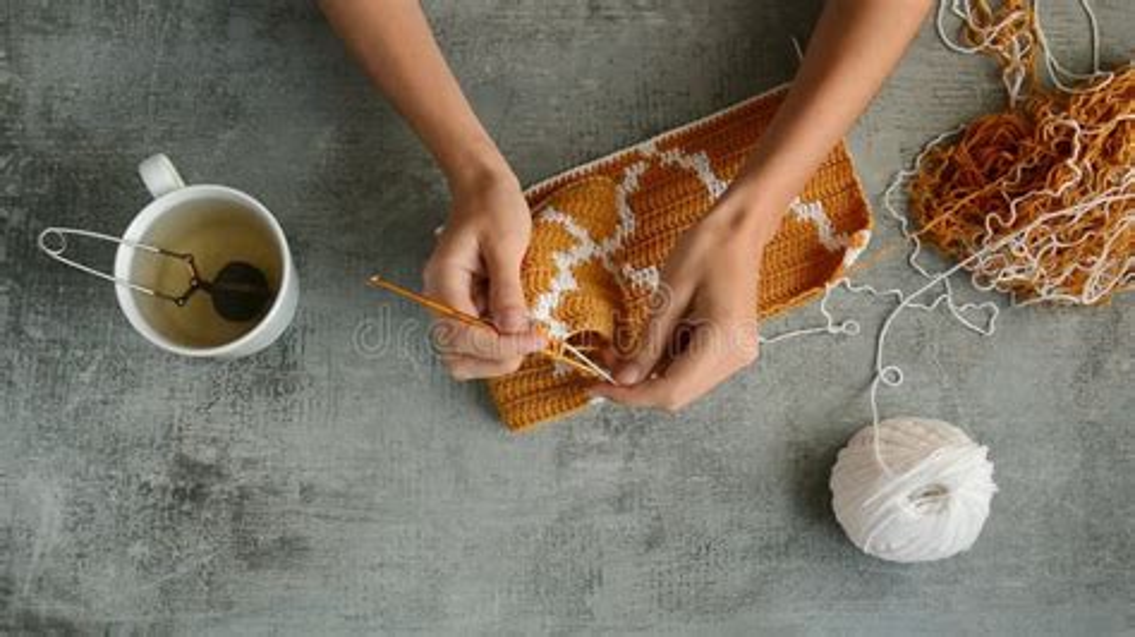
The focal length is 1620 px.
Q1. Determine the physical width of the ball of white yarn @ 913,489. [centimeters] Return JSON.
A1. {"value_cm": 8.5}

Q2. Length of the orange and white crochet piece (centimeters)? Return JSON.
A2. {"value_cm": 23.3}

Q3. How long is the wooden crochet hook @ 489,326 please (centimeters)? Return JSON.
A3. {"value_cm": 13.6}

